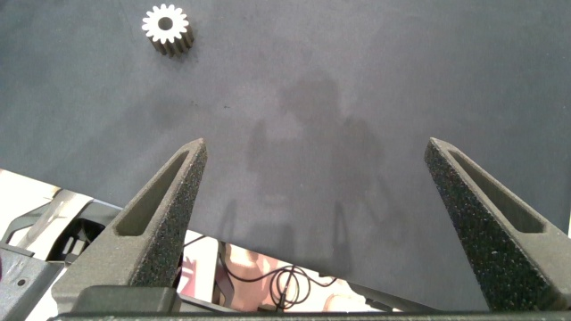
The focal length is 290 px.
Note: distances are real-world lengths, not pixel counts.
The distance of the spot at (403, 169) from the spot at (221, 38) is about 23 centimeters.
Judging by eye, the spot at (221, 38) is 30 centimeters from the camera.
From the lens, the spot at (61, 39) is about 29 centimeters away.
